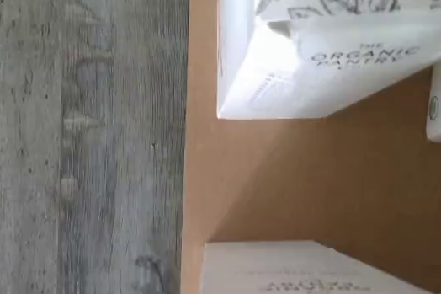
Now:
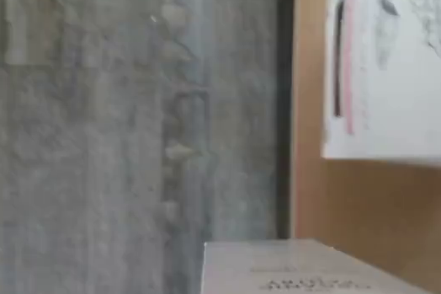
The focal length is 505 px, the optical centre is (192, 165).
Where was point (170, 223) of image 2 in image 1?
[67, 201]
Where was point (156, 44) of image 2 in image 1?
[55, 6]
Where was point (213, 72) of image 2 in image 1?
[117, 37]
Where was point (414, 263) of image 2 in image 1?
[319, 233]
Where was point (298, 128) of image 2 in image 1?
[190, 82]
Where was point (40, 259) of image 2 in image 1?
out of view
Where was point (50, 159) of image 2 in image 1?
out of view
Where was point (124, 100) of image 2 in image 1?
[18, 65]
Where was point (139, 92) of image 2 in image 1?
[35, 56]
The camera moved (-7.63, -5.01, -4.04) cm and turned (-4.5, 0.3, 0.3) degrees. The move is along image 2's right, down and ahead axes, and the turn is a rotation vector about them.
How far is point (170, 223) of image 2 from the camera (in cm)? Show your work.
Match in image 1: (67, 201)
Lens distortion: small
Without the rotation = (67, 201) rotated by (4.5, -0.3, -0.3) degrees = (65, 162)
Disparity in x = 65 - 170 = -105 px
Pixels from centre = 65 - 192 = -127 px
Depth = (focal length * move right - pixels from centre * move ahead) / disparity = (505 * (-7.63) - (-127) * (-4.04)) / (-105) = (-3853.15 - 513.08) / (-105) = -4366.23 / (-105) = 41.6 cm
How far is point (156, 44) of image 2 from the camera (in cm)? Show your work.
Match in image 1: (55, 6)
Lens distortion: small
Without the rotation = (55, 6) rotated by (4.5, -0.3, -0.3) degrees = (47, -38)
Disparity in x = 47 - 156 = -109 px
Pixels from centre = 47 - 192 = -145 px
Depth = (focal length * move right - pixels from centre * move ahead) / disparity = (505 * (-7.63) - (-145) * (-4.04)) / (-109) = (-3853.15 - 585.8) / (-109) = -4438.95 / (-109) = 40.7 cm
